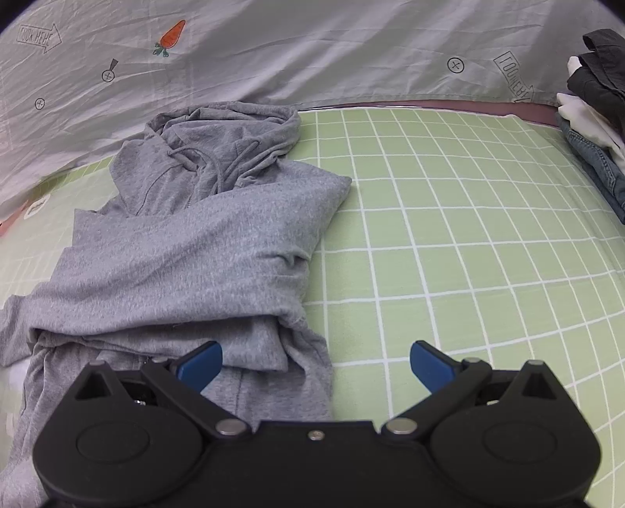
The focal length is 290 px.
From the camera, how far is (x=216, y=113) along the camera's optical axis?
0.371 m

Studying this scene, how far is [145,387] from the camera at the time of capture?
73 millimetres

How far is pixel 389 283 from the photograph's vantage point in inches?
8.48

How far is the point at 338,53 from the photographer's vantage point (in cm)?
34.3

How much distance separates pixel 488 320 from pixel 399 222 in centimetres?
11.5

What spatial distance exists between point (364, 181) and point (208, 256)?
0.178 m

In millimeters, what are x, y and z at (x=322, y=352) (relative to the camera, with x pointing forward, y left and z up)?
(176, -2, -50)

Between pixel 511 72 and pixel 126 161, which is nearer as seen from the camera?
pixel 126 161

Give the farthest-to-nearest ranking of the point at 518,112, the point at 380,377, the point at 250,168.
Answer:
the point at 518,112 > the point at 250,168 > the point at 380,377

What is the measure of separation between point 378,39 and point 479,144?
21.4cm

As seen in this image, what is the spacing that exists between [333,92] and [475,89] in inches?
9.29

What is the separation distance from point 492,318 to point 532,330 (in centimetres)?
3.8

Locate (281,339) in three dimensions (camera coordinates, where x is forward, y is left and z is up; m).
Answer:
(0.170, 0.022, -0.040)

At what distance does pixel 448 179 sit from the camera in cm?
28.4

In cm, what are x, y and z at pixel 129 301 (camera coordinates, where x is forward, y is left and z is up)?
(17.8, 13.8, -2.2)

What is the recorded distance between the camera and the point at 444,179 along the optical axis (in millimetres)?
283

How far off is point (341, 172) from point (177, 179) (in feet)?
0.596

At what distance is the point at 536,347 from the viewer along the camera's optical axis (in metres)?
0.170

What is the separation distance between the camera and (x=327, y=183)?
0.250 m

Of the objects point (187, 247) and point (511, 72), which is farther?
point (511, 72)

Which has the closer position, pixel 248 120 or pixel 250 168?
pixel 250 168

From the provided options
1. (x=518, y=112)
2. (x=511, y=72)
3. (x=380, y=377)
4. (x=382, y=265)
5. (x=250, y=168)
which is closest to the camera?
(x=380, y=377)

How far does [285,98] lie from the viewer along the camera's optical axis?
390 millimetres
